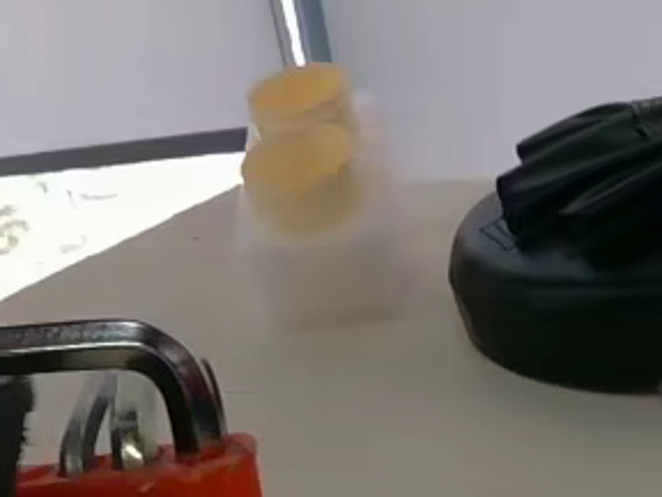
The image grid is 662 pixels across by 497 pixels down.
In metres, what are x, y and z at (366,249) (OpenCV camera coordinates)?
(0.018, 0.001, 0.495)

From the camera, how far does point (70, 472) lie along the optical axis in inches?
4.15

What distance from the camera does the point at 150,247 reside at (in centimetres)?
67.7

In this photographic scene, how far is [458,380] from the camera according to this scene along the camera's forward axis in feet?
1.275

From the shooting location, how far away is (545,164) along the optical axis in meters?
0.424

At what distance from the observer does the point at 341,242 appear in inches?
18.92

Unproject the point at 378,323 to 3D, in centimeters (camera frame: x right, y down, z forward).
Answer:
(2.3, 3.8, 45.5)

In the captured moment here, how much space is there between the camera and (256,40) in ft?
3.602

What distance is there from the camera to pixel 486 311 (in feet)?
1.258

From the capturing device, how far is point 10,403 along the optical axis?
0.096 meters

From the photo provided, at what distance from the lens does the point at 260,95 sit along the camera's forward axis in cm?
53.3

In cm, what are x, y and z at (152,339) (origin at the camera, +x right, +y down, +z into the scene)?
(-2.0, 1.0, 10.1)
